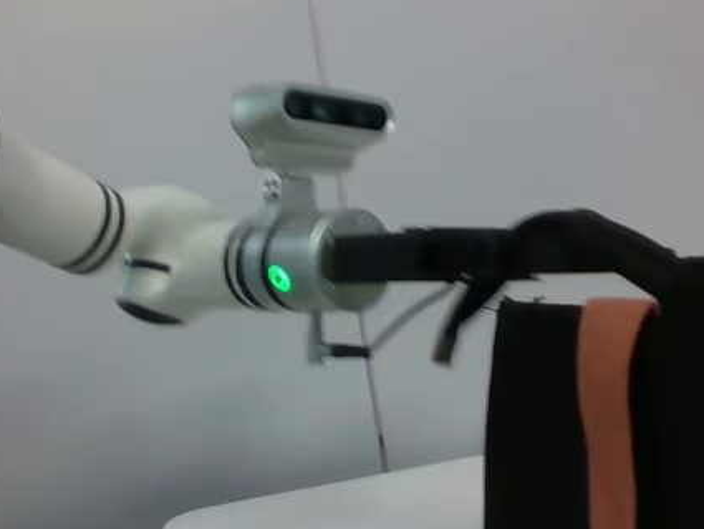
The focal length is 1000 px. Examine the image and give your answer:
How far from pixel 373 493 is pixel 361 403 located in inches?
2.99

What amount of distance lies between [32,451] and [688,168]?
595 millimetres

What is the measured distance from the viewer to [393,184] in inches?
32.57

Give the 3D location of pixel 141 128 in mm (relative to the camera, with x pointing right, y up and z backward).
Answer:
(-168, 109, -800)

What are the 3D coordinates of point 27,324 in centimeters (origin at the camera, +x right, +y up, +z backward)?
(-26.5, -4.9, -81.3)

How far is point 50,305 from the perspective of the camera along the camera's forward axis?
2.667ft

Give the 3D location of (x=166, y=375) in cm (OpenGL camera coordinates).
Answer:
(-15.5, -9.3, -83.2)

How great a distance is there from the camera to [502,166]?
0.84 m

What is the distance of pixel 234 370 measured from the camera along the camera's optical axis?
837 millimetres

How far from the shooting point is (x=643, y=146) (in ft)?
2.78

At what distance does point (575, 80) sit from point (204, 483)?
0.46 meters

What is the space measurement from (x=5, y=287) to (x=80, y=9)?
230 mm

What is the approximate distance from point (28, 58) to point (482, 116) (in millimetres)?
365

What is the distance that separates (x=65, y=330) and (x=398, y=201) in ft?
0.96

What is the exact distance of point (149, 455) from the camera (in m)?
0.84

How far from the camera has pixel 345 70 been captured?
2.660 ft

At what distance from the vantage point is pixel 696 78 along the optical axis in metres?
0.84

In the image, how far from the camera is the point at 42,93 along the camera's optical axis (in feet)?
2.59
